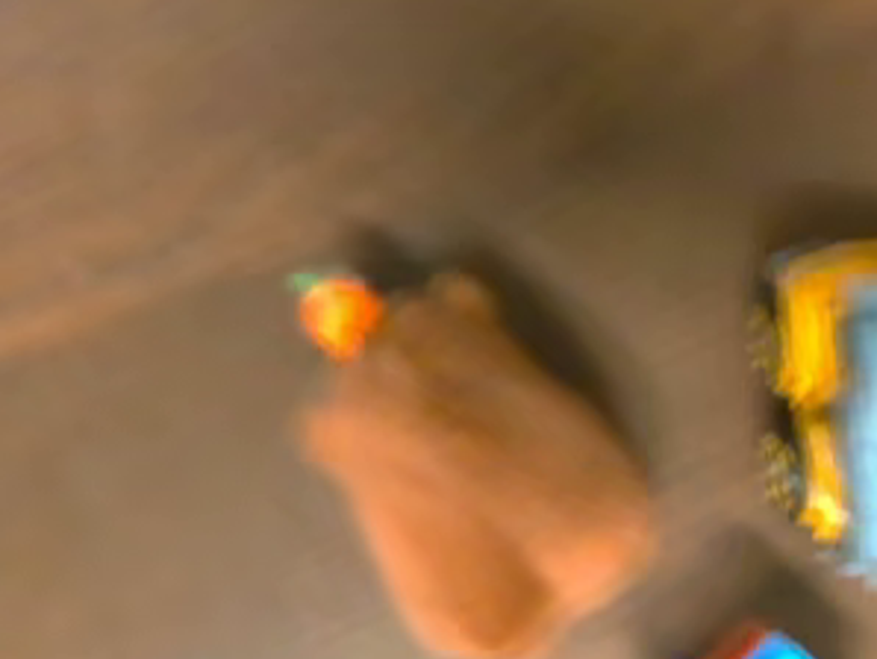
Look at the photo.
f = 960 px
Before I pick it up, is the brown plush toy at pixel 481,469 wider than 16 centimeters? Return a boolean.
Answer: false
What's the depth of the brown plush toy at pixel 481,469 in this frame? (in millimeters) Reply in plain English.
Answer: The brown plush toy at pixel 481,469 has a depth from the camera of 259 millimeters.
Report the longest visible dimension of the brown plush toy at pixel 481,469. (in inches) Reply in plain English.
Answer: From one end to the other, the brown plush toy at pixel 481,469 is roughly 4.2 inches.
